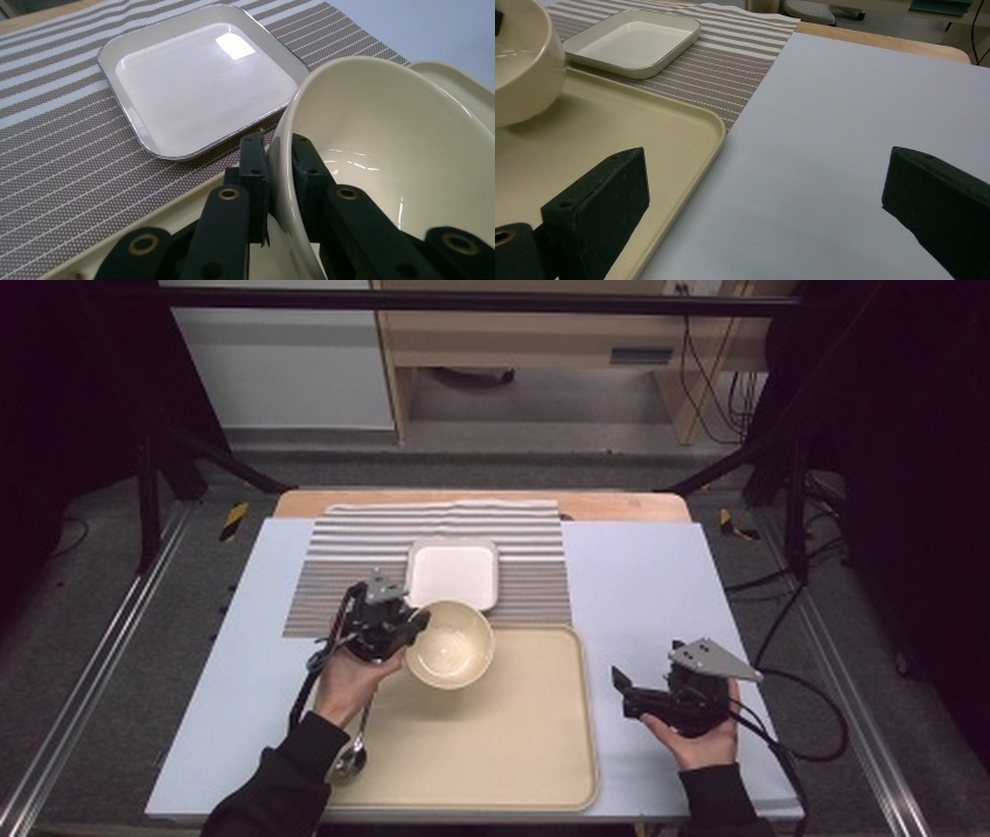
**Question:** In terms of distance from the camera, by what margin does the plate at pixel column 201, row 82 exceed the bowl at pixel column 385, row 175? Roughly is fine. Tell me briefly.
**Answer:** 9 cm farther.

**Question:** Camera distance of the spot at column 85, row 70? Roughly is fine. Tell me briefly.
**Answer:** Looks like 23 cm.

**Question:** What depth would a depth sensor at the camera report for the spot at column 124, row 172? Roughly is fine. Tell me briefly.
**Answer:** I'd say 18 cm.

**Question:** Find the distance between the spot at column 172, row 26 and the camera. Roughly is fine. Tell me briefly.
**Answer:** Looks like 26 cm.

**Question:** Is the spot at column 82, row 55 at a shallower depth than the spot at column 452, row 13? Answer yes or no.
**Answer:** Yes

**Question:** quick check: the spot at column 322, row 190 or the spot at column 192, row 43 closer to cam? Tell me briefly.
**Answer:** The spot at column 322, row 190 is nearer.

